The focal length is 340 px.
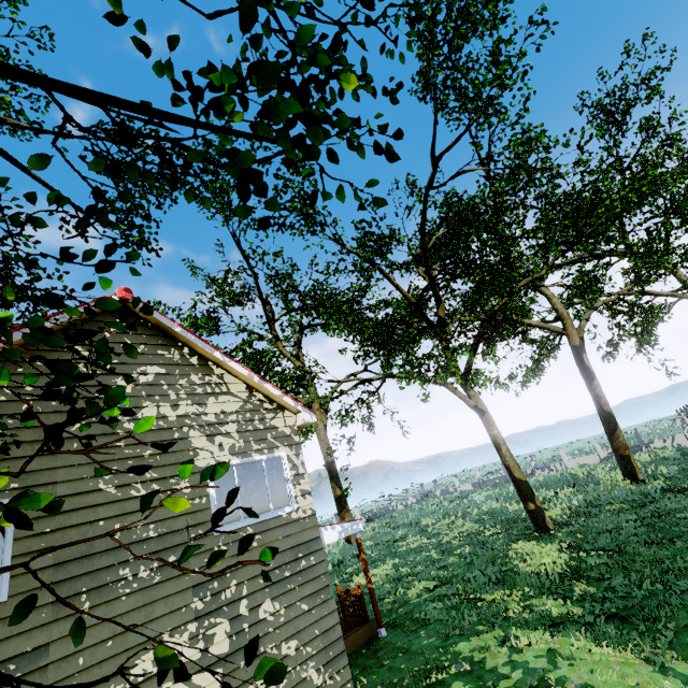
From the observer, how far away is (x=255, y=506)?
7766 millimetres

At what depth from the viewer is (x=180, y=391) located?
7.84 meters

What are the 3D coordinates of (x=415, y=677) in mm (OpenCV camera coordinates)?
(1626, 7592, 7824)

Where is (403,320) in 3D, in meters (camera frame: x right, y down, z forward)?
(4.07, -1.58, 23.48)

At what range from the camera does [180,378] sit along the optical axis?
7988mm

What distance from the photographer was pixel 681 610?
720 centimetres

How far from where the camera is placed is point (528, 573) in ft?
35.6

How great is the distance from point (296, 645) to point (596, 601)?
7.62 m

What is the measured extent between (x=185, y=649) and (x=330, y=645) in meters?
3.08

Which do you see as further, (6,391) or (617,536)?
(617,536)

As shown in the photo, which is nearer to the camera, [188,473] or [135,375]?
[188,473]

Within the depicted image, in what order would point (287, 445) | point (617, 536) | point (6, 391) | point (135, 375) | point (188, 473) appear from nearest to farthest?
1. point (188, 473)
2. point (6, 391)
3. point (135, 375)
4. point (287, 445)
5. point (617, 536)

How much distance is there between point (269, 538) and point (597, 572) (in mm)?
9871

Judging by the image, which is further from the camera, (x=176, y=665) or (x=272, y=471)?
(x=272, y=471)

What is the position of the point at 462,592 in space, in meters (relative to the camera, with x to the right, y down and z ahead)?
(4.02, 8.42, 11.63)

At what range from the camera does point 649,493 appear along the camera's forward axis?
16.5m

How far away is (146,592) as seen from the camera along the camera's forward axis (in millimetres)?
5930

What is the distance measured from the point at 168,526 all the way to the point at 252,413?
2.94 meters

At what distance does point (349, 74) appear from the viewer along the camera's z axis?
5.32 feet

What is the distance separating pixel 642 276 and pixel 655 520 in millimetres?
22393

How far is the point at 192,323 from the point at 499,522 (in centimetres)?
2990

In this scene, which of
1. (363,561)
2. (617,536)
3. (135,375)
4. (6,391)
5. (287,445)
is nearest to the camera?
(6,391)

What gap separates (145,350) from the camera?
7793 mm
